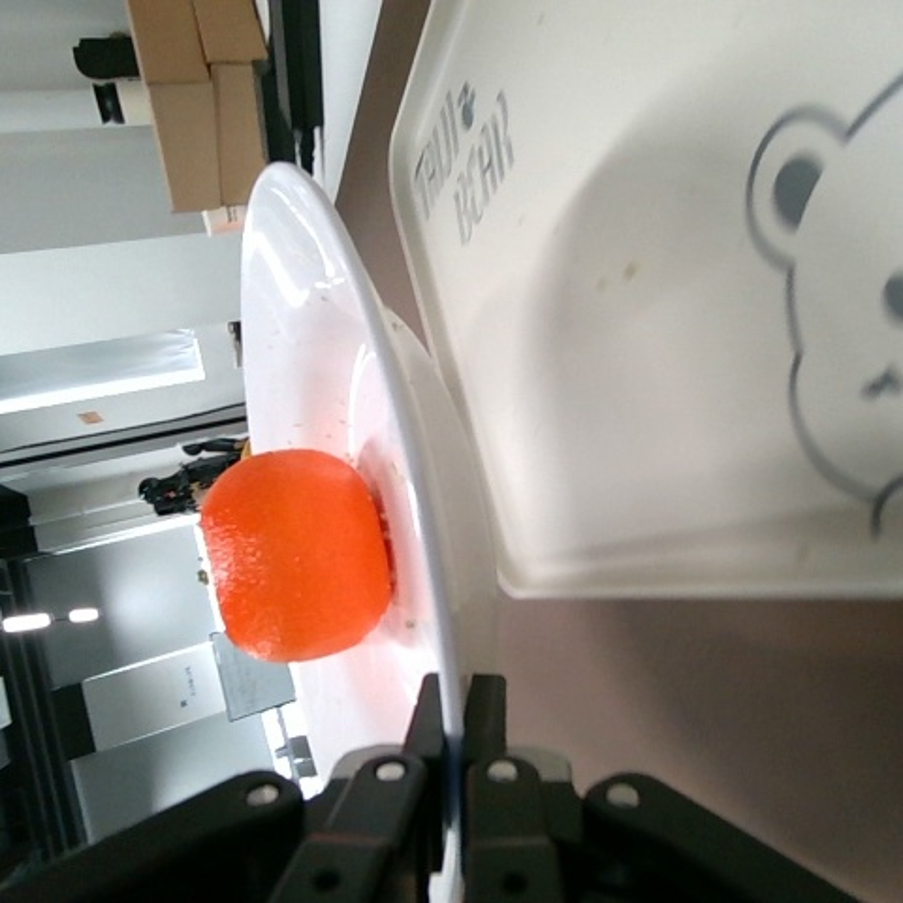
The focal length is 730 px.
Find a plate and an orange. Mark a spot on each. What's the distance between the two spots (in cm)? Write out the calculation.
Plate: pixel (343, 384), depth ≈ 25.1 cm
Orange: pixel (292, 525), depth ≈ 21.9 cm
Offset in the image plane ≈ 4.6 cm
Depth offset = 25.1 - 21.9 = 3.2 cm
Straight-line distance = √(offset in the image plane² + depth offset²) = √(4.6² + 3.2²) = 5.6 cm
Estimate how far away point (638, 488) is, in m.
0.269
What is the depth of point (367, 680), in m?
0.268
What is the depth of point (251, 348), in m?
0.270
